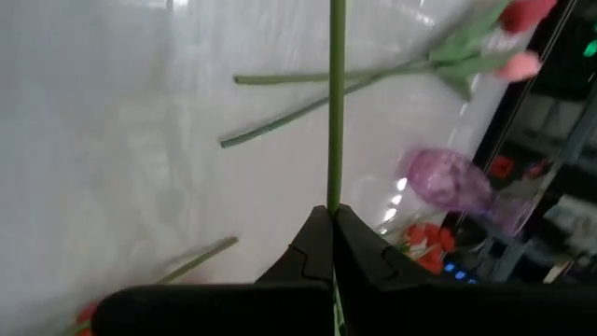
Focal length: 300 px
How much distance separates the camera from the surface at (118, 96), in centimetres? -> Maybe 13.8 centimetres.
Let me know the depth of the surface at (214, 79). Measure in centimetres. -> 16.1 centimetres or so.
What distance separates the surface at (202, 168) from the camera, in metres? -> It's roughly 0.181 metres from the lens.
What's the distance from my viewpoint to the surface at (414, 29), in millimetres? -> It's 234 millimetres away.
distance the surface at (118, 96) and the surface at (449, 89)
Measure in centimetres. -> ~28.9 centimetres
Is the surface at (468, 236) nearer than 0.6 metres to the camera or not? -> yes
